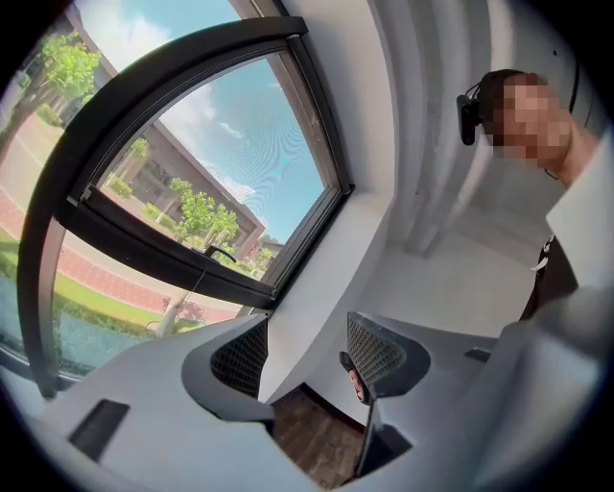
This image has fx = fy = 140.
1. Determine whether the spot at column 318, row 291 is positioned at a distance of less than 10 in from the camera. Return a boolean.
False
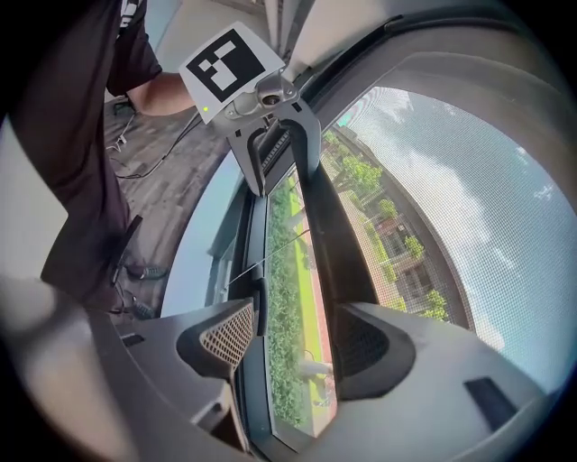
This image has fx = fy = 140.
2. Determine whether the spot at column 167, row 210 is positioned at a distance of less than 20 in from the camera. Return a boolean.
False
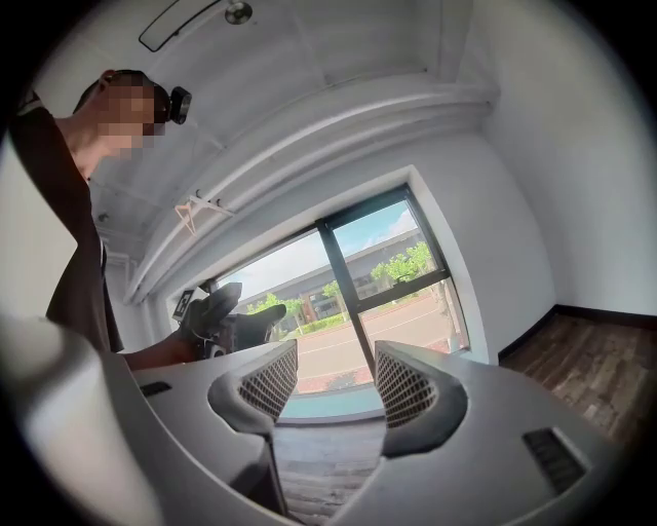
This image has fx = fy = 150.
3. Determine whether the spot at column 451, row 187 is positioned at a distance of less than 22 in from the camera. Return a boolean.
False
